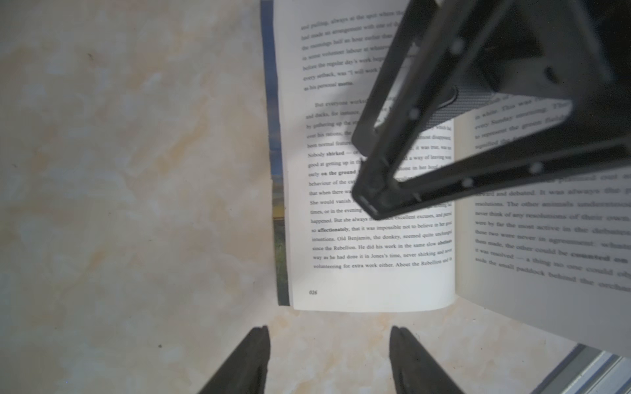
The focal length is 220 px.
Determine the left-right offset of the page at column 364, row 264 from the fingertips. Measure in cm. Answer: 3.5 centimeters right
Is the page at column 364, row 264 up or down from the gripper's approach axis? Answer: Down
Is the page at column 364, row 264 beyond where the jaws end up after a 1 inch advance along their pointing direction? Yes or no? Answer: Yes
